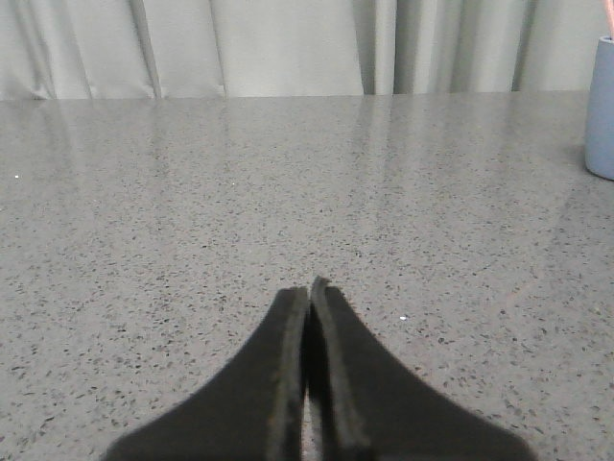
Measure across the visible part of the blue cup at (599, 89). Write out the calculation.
Physical size ≈ 10.4 cm
Edge pixels: (599, 41), (599, 175)
Size in pixels = 175 − 41 = 134 px
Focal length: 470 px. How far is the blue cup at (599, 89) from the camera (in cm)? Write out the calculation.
Depth = focal length × physical size ÷ size in pixels = 470 × 10.4 ÷ 134 = 36.5 cm
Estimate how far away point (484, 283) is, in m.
0.257
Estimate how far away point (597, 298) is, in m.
0.246
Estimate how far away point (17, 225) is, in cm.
32.4
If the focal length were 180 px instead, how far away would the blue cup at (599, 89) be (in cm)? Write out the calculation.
Depth = focal length × physical size ÷ size in pixels = 180 × 10.4 ÷ 134 = 14.0 cm
